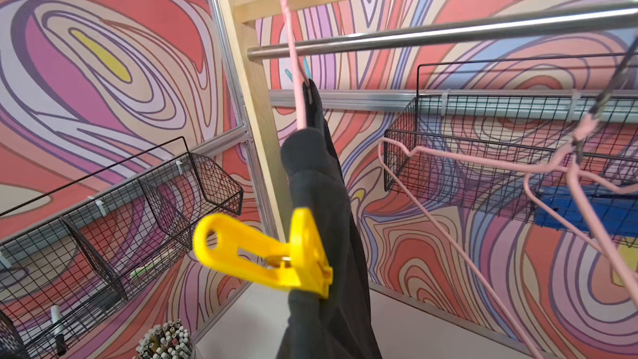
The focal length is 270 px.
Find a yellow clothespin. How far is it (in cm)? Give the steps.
Location: (301, 270)
Edges: (195, 229), (325, 255)
Span in pixels = √((325 - 195)² + (255 - 229)²) = 133 px
Real span ≈ 4.2 cm
Distance = focal length · real span / span in pixels = 270 · 4.2 / 133 = 8.5 cm
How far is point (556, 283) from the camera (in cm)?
48.4
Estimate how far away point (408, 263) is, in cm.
64.9
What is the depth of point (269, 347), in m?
0.604
